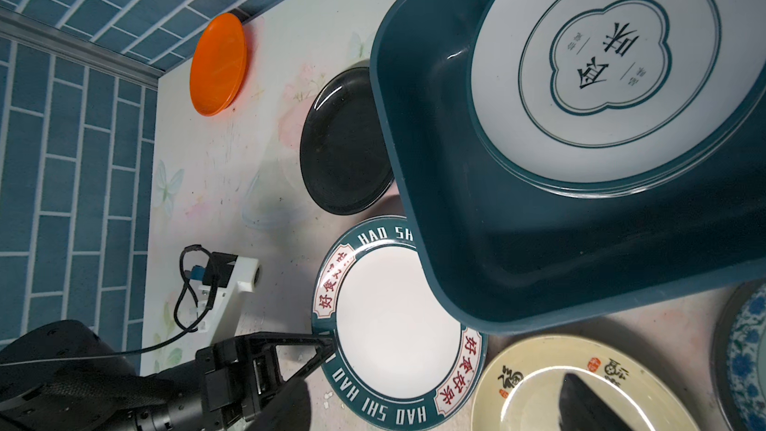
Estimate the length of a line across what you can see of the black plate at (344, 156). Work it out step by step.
True size ≈ 14.9 cm
Edge pixels: (326, 84), (356, 213)
Size in pixels = sqrt((356 - 326)^2 + (213 - 84)^2) = 132 px
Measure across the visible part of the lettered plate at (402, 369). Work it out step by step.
True size ≈ 18.2 cm
Edge pixels: (332, 248), (446, 419)
Size in pixels = sqrt((446 - 332)^2 + (419 - 248)^2) = 206 px
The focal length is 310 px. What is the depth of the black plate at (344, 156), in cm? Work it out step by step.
Distance = focal length * true size / size in pixels = 310 * 14.9 / 132 = 35.0 cm
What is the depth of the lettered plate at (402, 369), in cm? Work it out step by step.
Distance = focal length * true size / size in pixels = 310 * 18.2 / 206 = 27.4 cm
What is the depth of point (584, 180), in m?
0.20
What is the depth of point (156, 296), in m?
0.56
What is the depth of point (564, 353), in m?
0.23
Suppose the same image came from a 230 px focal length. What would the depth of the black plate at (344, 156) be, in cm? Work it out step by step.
Distance = focal length * true size / size in pixels = 230 * 14.9 / 132 = 26.0 cm
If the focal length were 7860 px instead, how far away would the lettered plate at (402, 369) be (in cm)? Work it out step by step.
Distance = focal length * true size / size in pixels = 7860 * 18.2 / 206 = 694.4 cm
